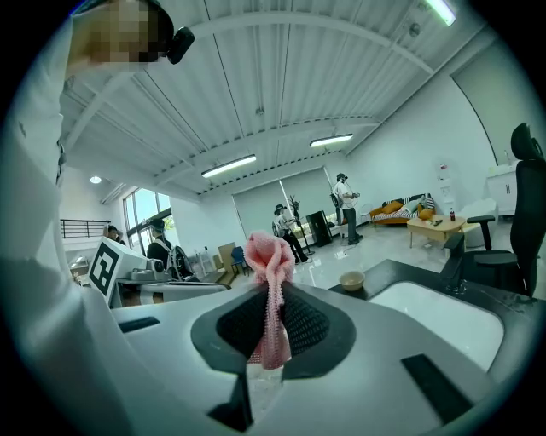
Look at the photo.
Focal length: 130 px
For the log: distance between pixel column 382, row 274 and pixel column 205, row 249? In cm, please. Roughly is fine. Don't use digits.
four hundred fifty-one centimetres
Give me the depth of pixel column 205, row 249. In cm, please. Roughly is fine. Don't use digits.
three hundred eighty-nine centimetres
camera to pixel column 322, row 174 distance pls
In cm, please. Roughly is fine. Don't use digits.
four hundred thirty centimetres
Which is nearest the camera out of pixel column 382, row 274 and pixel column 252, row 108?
pixel column 382, row 274
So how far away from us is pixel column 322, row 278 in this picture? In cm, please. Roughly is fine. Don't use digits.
two hundred four centimetres
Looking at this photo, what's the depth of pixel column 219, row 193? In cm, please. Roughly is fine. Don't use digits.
four hundred eight centimetres
